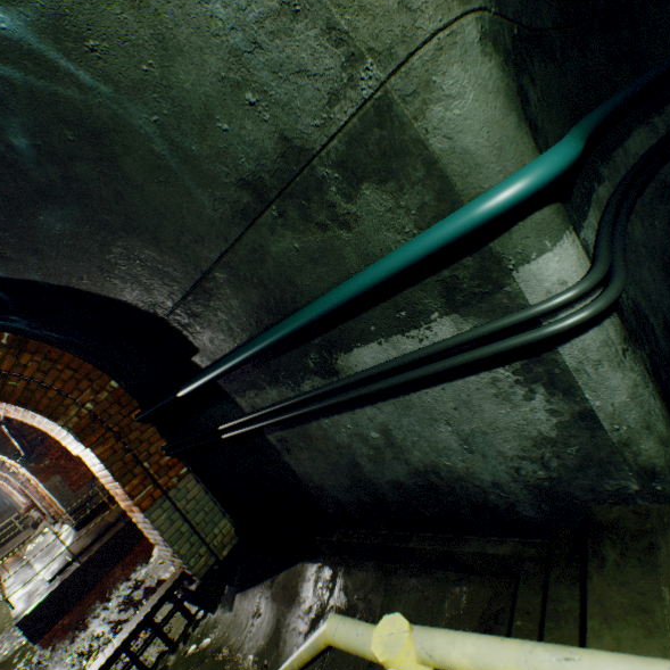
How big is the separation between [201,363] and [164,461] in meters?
2.05

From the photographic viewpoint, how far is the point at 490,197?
53.7 inches

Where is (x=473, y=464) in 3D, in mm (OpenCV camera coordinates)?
(840, 784, 2219)

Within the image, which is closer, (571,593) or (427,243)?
(427,243)

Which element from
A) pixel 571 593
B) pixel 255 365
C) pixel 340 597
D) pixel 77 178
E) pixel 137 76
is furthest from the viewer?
pixel 340 597

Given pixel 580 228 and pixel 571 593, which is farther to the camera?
pixel 571 593

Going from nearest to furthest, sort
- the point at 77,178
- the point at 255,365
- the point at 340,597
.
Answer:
the point at 77,178 → the point at 255,365 → the point at 340,597

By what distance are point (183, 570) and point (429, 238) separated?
5.11 m

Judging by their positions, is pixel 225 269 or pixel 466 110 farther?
pixel 225 269

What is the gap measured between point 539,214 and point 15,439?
1322cm

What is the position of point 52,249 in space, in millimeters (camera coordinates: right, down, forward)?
(-2051, -622, 2641)

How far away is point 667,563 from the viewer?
5.00 feet

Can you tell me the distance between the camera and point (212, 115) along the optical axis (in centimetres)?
164

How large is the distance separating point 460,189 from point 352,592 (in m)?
3.32

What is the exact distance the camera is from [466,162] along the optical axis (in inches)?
55.5

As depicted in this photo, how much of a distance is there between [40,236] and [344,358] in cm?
227

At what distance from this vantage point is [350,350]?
7.44ft

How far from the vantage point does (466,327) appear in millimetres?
1787

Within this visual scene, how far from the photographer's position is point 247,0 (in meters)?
1.28

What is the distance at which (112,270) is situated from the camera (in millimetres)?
2761

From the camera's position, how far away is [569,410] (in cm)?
173

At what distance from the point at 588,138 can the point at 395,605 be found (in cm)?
337

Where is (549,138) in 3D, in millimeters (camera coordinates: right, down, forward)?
(1051, -964, 1756)
